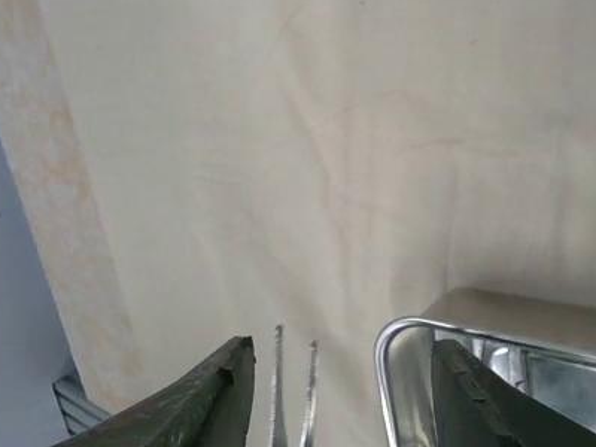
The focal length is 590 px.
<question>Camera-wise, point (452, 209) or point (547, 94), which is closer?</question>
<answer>point (547, 94)</answer>
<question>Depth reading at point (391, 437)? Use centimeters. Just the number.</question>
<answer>28.0</answer>
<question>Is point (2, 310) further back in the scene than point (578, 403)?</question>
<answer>yes</answer>
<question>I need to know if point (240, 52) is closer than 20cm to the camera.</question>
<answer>no</answer>
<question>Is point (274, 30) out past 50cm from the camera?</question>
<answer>no</answer>
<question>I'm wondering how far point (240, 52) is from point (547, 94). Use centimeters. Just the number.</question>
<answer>15.9</answer>
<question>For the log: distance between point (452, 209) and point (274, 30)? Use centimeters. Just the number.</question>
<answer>12.1</answer>
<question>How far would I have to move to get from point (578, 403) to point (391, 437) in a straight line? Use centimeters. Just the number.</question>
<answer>9.1</answer>
